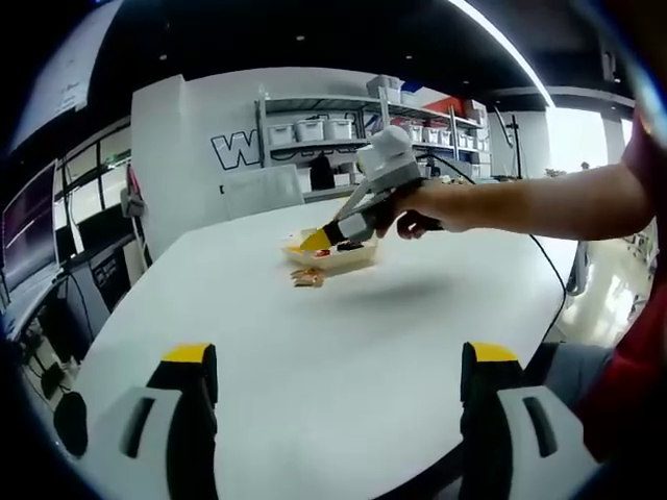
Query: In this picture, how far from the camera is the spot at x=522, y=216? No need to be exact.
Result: 18 cm.
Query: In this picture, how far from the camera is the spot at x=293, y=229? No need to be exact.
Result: 69 cm.
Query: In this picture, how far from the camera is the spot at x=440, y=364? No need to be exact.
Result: 17 cm.
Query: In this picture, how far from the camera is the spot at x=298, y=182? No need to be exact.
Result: 125 cm.
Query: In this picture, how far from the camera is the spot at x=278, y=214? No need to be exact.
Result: 103 cm.
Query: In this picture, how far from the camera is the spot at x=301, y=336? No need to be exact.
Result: 24 cm.
